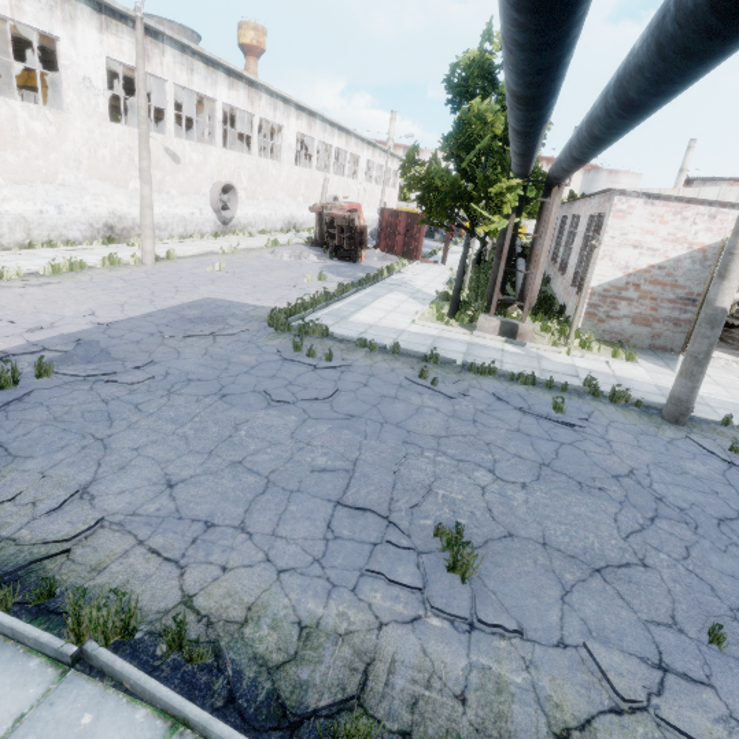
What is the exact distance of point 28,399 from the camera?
719 cm

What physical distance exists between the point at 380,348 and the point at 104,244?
625 inches

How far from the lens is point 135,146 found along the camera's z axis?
2103cm

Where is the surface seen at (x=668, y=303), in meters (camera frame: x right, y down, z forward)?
(10.12, -2.25, 14.45)

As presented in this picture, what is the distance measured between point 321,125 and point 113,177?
2344 centimetres

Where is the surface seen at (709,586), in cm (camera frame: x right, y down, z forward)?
(395, 249, 512)

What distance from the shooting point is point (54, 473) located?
564 centimetres

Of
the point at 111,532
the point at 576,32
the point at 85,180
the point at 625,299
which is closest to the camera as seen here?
the point at 576,32

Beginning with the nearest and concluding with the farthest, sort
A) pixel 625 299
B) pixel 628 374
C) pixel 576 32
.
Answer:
1. pixel 576 32
2. pixel 628 374
3. pixel 625 299

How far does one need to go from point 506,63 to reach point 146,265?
17575mm

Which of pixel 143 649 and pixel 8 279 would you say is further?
pixel 8 279

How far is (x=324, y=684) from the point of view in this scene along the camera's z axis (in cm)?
360

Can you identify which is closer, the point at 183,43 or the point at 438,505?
the point at 438,505

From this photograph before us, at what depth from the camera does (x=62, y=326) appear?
33.8 ft

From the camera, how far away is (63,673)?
356 centimetres

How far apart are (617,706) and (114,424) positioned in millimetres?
6963

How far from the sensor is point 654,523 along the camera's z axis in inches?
239

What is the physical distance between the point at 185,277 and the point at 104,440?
11.6 metres

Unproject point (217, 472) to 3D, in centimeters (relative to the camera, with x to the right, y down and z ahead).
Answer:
(-203, 136, 603)

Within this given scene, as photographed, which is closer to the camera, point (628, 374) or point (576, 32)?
point (576, 32)

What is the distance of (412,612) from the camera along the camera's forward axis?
14.4ft

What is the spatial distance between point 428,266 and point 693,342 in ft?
66.7

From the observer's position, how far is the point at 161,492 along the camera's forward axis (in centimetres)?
553
